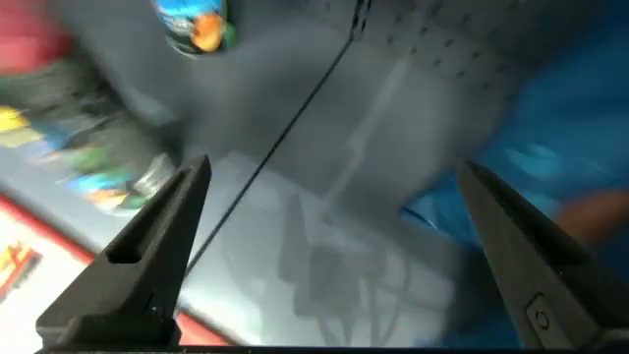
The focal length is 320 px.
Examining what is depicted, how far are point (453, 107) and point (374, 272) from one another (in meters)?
0.160

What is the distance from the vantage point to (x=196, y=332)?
0.217 m

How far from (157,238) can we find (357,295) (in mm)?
183

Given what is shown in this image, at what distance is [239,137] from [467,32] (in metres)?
0.196

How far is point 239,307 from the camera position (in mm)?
224

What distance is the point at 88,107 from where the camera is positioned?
0.166 meters

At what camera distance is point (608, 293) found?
0.067m

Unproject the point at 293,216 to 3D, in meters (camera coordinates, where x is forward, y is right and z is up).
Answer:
(0.254, -0.016, -0.031)

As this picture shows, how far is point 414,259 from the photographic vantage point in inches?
9.69

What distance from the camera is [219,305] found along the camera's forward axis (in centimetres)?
22.4

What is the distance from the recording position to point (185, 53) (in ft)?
1.030

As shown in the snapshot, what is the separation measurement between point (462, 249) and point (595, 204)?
106 mm

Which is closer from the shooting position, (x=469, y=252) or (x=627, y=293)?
(x=627, y=293)

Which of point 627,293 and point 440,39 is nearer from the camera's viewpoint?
point 627,293

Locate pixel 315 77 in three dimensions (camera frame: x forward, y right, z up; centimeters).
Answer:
(31.1, 0.2, 9.7)

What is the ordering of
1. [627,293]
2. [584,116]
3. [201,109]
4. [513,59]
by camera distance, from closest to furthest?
[627,293], [584,116], [513,59], [201,109]

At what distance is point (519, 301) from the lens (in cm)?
8.4
